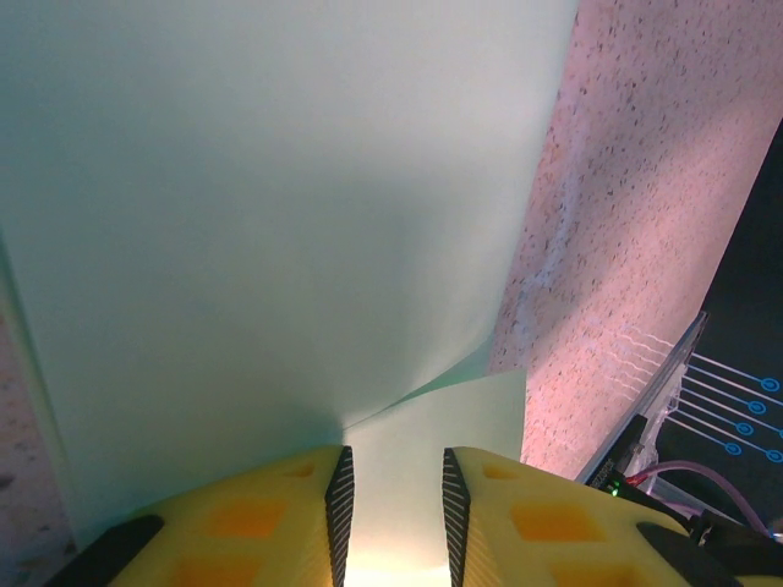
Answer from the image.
| the paper near (269, 220) side relative to gripper (left/right) | Left |
| the paper near (269, 220) z distance from camera | 6.3 cm |
